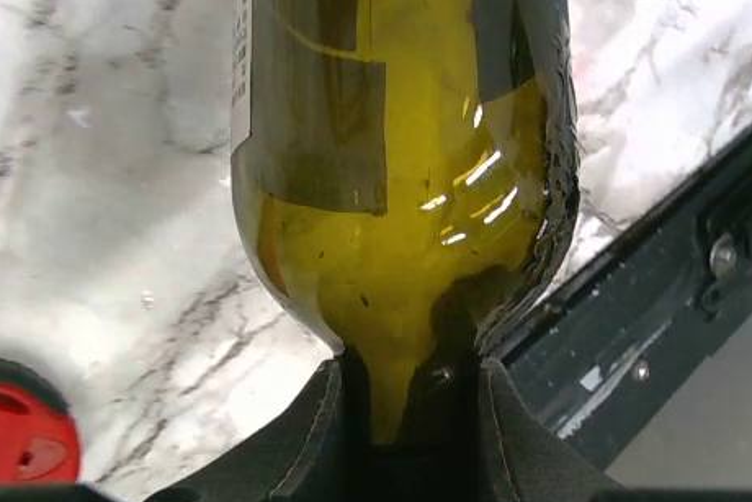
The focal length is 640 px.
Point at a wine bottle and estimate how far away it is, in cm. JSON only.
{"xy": [402, 116], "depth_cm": 10.9}
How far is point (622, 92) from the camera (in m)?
0.34
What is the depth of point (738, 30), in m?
0.39
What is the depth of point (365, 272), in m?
0.11
